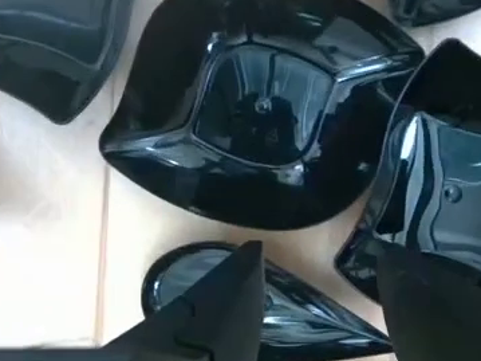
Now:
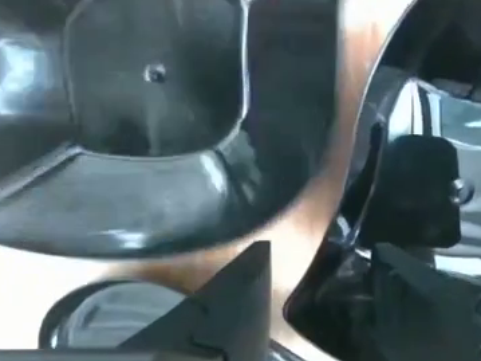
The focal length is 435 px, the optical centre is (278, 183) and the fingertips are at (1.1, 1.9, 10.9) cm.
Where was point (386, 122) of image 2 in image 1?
[399, 142]
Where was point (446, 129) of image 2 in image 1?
[442, 148]
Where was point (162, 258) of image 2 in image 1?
[252, 229]
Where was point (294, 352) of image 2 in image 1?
[330, 297]
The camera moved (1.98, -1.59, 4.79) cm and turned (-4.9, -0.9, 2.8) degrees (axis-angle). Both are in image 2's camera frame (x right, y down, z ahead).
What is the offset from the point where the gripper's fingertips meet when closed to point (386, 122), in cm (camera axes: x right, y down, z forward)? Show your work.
In image 1: (399, 142)
Lens distortion: small
Corrected for the turn = (399, 142) rotated by (4.9, 0.9, -2.8) degrees = (405, 98)
Parallax in y = 98 − 122 = -24 px
Pixels from centre = 98 − 183 = -85 px
Depth = (focal length × move down − pixels from centre × move ahead) / parallax = (435 × (-1.59) − (-85) × 4.79) / (-24) = (-691.65 − (-407.15)) / (-24) = -284.5 / (-24) = 11.9 cm
Right of the camera = (x − centre x) × depth / focal length = (386 − 278) × 11.9 / 435 = 3.0 cm
Down from the camera = (y − centre y) × depth / focal length = (122 − 183) × 11.9 / 435 = -1.7 cm
Offset = (right, down, depth) − fingertips = (3.0, -1.7, 11.9) − (1.1, 1.9, 10.9) = (1.9, -3.6, 1.0) cm
Between the fingers? no
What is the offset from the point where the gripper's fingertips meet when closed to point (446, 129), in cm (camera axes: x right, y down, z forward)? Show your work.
In image 1: (442, 148)
Lens distortion: small
Corrected for the turn = (442, 148) rotated by (4.9, 0.9, -2.8) degrees = (449, 102)
Parallax in y = 102 − 129 = -27 px
Pixels from centre = 102 − 183 = -81 px
Depth = (focal length × move down − pixels from centre × move ahead) / parallax = (435 × (-1.59) − (-81) × 4.79) / (-27) = (-691.65 − (-387.99)) / (-27) = -303.66 / (-27) = 11.2 cm
Right of the camera = (x − centre x) × depth / focal length = (446 − 278) × 11.2 / 435 = 4.3 cm
Down from the camera = (y − centre y) × depth / focal length = (129 − 183) × 11.2 / 435 = -1.4 cm
Offset = (right, down, depth) − fingertips = (4.3, -1.4, 11.2) − (1.1, 1.9, 10.9) = (3.2, -3.3, 0.3) cm
Between the fingers? no
